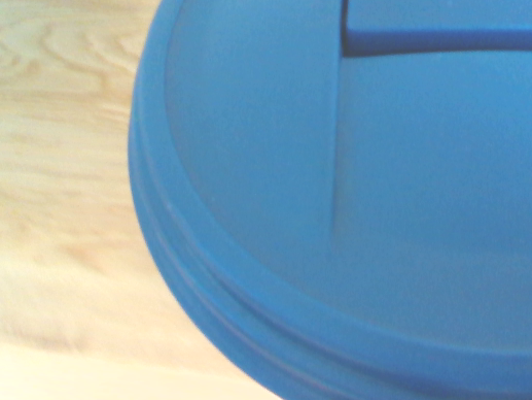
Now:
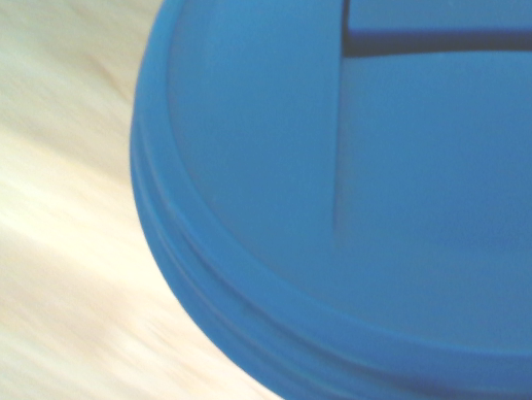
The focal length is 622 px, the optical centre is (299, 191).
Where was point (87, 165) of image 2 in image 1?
[232, 389]
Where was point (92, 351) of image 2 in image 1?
out of view
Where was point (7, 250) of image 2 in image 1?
out of view
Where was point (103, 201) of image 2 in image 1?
out of view
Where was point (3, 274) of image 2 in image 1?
out of view
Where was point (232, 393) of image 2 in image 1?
out of view
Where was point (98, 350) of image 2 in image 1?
out of view
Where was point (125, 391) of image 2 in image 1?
out of view
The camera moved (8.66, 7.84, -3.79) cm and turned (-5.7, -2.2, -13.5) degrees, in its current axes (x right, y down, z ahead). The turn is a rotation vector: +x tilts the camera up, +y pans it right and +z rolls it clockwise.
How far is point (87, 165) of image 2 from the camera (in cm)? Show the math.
In image 1: (232, 389)
Lens distortion: small
With the camera's turn undone = (232, 389) rotated by (5.7, 2.2, 13.5) degrees = (221, 305)
Disparity in y = 305 - 165 = 140 px
Pixels from centre = 305 - 191 = 114 px
Depth = (focal length * move down - pixels from centre * move ahead) / disparity = (622 * 7.84 - 114 * (-3.79)) / 140 = (4876.48 - (-432.06)) / 140 = 5308.54 / 140 = 37.9 cm
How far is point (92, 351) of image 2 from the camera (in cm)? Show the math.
In image 1: out of view, so can't triangulate
Depth by eye ~ 34.7 cm
